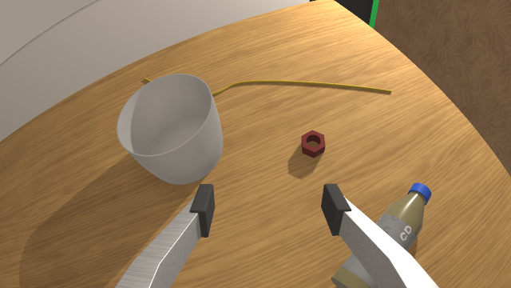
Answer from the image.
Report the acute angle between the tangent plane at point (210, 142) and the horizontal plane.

88°

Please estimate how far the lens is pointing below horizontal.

57°

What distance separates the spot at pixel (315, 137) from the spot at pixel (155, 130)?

0.253 meters

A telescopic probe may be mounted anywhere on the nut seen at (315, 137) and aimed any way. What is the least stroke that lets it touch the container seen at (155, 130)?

0.113 meters

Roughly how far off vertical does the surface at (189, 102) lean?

5°

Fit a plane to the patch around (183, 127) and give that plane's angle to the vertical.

90°

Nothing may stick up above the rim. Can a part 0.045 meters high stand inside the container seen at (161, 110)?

Yes

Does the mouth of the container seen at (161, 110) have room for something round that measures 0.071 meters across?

Yes

